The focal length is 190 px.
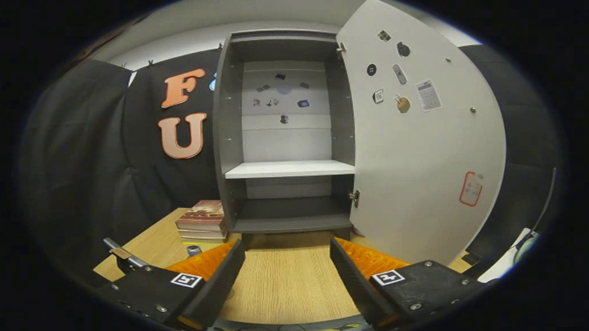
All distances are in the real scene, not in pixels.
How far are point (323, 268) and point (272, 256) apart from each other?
0.616 ft

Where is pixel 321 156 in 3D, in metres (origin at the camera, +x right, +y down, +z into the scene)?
(0.122, -0.047, 0.813)

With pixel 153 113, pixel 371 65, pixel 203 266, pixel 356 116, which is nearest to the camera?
pixel 203 266

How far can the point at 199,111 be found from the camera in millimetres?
885

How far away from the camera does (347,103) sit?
0.539 m

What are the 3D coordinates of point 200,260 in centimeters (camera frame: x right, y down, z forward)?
(-6.3, 7.3, 9.4)

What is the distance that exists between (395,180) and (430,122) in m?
0.154

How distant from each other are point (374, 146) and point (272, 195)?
61.7 centimetres

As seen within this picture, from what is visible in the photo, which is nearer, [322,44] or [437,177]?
[437,177]

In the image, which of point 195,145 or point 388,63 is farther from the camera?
point 195,145

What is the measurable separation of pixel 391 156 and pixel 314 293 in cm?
43.6

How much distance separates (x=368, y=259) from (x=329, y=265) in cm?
49.2

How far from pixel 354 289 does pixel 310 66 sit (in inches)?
36.26

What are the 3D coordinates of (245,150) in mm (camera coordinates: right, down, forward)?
(-216, -78, 771)

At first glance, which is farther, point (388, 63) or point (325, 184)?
point (325, 184)

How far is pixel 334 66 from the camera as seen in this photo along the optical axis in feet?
1.997

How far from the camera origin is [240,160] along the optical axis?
713mm

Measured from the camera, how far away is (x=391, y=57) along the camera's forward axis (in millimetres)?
253

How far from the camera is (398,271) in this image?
6.9cm

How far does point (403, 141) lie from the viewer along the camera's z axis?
0.925 ft

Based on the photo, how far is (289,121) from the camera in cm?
77.4

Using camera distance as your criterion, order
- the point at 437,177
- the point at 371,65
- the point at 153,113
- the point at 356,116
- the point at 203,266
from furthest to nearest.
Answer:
the point at 153,113 → the point at 356,116 → the point at 371,65 → the point at 437,177 → the point at 203,266

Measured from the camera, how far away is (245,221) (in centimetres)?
65.6
